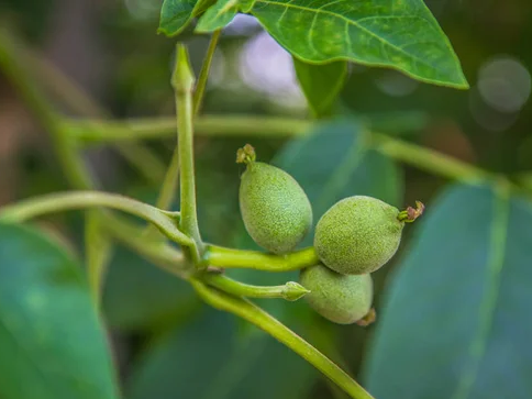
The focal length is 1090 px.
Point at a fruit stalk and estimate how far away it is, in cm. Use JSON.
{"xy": [186, 145], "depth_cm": 27.2}
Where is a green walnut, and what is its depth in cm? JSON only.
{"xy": [273, 204], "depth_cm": 27.5}
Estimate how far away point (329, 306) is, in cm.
27.6
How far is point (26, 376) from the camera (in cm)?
33.6
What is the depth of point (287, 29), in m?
0.277
